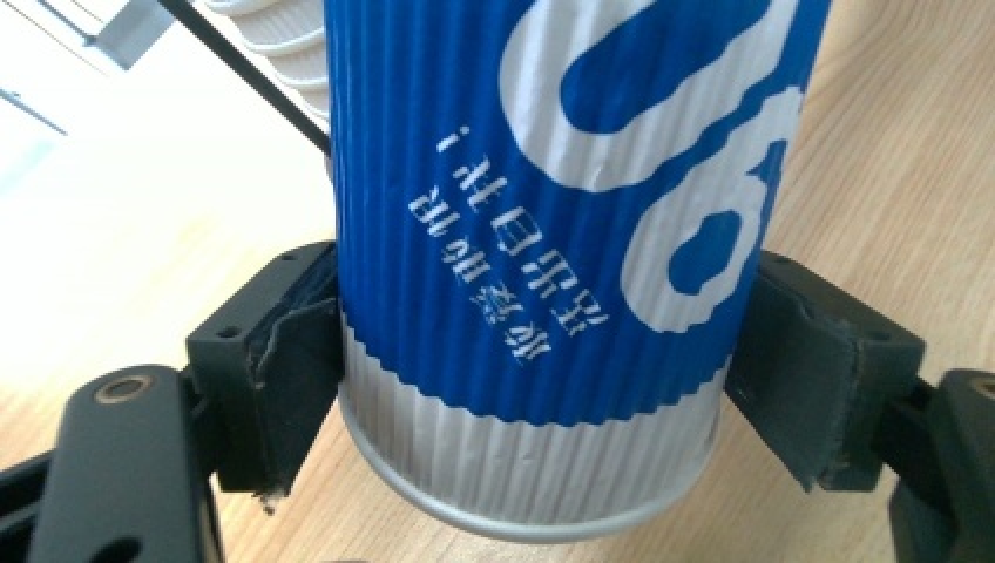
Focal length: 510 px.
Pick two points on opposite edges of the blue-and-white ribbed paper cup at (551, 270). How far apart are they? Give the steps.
Physical size ≈ 5.7 cm
Opposite edges: (341, 270), (752, 270)
Size in pixels = 752 - 341 = 411 px
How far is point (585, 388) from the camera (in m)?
0.067
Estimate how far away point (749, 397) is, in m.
0.090
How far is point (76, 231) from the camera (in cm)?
32.6
